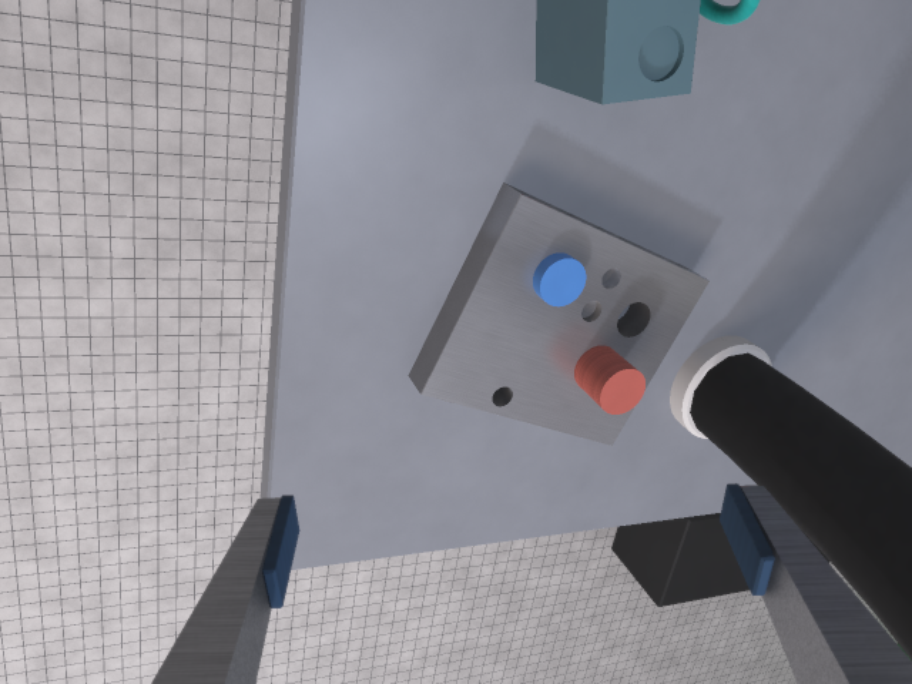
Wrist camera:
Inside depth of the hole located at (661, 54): 0.4cm
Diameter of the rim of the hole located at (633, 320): 2.8cm
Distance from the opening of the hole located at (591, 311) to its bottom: 0.7cm
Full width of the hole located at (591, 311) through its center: 1.6cm
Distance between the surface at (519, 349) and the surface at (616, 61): 20.1cm
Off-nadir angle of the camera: 34°
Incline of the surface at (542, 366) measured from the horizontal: 0°
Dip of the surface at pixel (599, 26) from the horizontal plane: 89°
